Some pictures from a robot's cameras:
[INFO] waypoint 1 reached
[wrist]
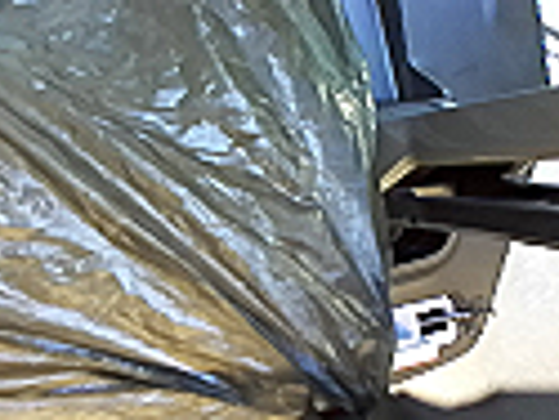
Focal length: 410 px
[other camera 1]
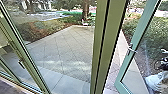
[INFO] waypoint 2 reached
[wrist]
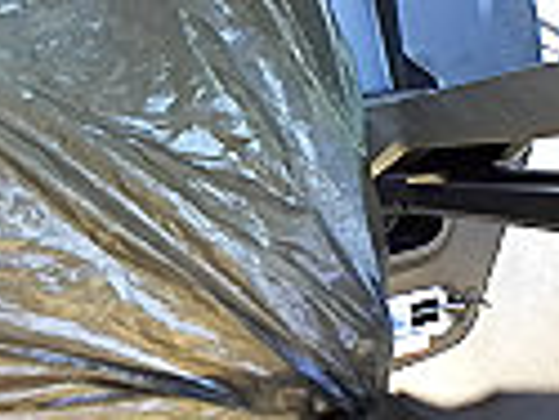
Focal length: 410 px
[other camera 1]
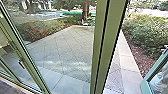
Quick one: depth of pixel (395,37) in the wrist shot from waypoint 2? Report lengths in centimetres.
approx. 50.2 cm
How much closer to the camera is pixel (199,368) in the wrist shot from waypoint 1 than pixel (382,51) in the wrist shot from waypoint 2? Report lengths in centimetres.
38.0 cm
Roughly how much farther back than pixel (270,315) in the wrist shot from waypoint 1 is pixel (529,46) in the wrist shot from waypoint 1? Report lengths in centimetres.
approx. 44.0 cm
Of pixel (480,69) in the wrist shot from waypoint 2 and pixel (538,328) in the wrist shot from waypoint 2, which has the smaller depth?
pixel (480,69) in the wrist shot from waypoint 2
